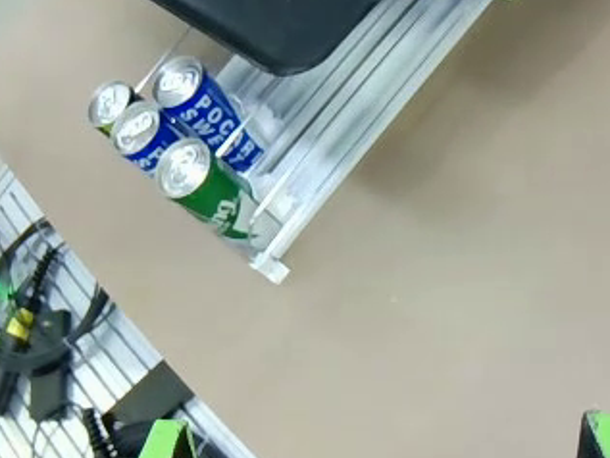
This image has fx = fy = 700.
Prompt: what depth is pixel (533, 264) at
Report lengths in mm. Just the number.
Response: 548

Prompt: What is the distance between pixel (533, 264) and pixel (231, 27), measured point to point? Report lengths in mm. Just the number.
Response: 308

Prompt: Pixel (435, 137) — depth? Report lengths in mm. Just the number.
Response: 630

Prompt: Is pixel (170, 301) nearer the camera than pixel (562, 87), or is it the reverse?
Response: pixel (562, 87)

